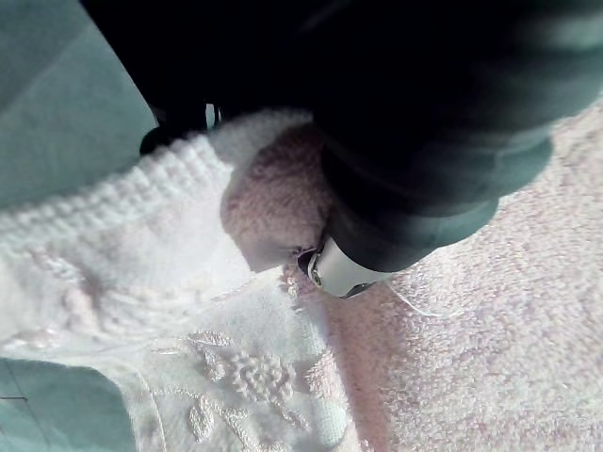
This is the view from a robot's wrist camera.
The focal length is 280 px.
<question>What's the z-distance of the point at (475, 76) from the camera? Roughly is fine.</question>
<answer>The point at (475, 76) sits about 5 cm away.</answer>
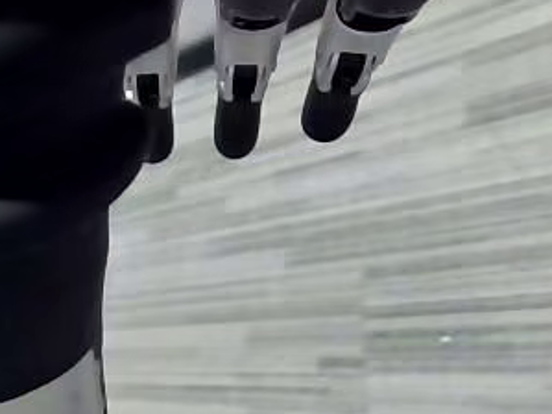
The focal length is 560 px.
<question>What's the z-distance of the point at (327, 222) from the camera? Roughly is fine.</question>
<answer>The point at (327, 222) sits about 76 cm away.</answer>
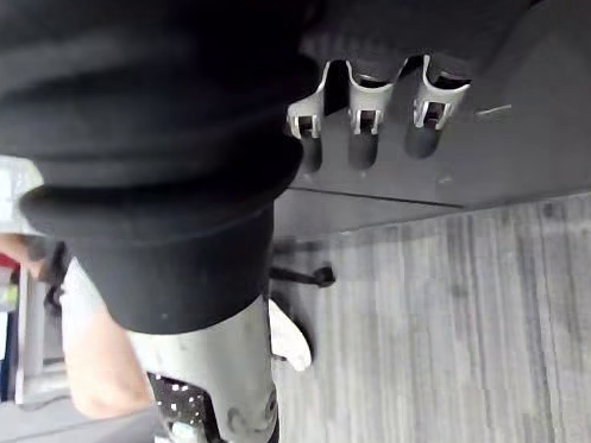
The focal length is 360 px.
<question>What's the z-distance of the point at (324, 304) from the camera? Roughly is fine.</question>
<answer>The point at (324, 304) sits about 103 cm away.</answer>
